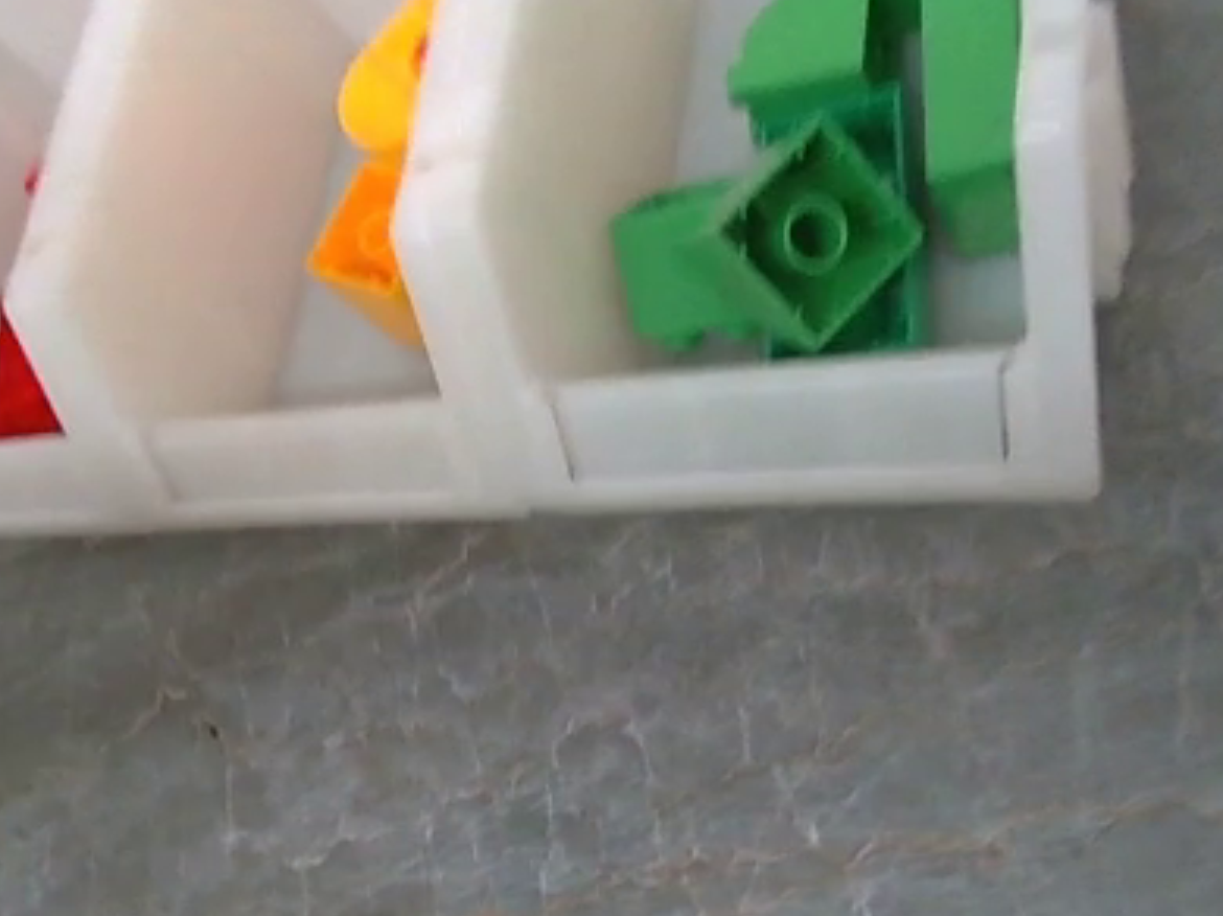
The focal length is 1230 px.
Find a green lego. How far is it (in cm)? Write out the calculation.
Location: (807, 239)
Edge pixels: (738, 307), (875, 170)
Size in the image = sqrt((875 - 738)^2 + (307 - 170)^2) = 194 px
Physical size: about 3.7 cm
Depth = focal length * physical size / size in the image = 1230 * 3.7 / 194 = 23.5 cm
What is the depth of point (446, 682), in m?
0.30
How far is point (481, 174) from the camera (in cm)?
24.1
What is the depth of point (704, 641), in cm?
27.6
